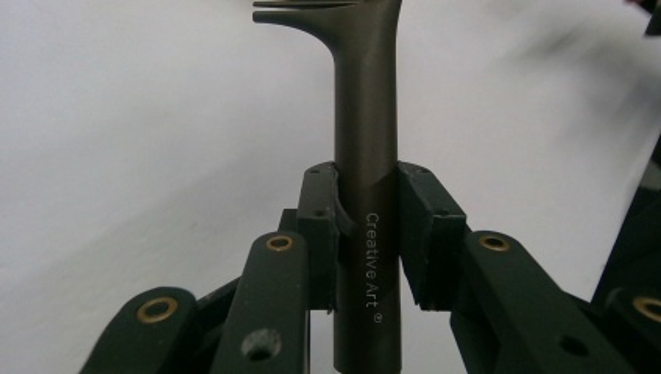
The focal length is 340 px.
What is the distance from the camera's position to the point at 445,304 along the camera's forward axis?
3.17 inches

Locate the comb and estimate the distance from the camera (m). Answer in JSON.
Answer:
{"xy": [367, 156], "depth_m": 0.087}

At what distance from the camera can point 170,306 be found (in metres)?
0.06

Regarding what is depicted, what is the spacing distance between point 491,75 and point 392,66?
0.810 feet

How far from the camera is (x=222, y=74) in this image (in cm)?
21.1

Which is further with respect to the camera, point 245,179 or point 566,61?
point 566,61

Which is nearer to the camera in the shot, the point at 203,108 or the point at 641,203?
the point at 203,108

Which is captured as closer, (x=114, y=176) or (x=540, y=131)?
(x=114, y=176)

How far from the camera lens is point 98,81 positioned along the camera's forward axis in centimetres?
18.4

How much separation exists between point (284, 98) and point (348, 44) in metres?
0.13

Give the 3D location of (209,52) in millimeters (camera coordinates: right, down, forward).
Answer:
(-78, -87, 216)

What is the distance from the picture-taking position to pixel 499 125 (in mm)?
268

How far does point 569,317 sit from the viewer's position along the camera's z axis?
5.1 cm

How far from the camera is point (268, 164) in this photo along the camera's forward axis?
192mm

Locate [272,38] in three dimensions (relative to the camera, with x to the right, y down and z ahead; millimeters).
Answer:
(-41, -105, 238)

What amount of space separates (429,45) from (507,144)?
10.6 centimetres

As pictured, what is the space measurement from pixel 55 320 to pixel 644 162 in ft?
1.41

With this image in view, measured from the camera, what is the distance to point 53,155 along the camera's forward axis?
160mm
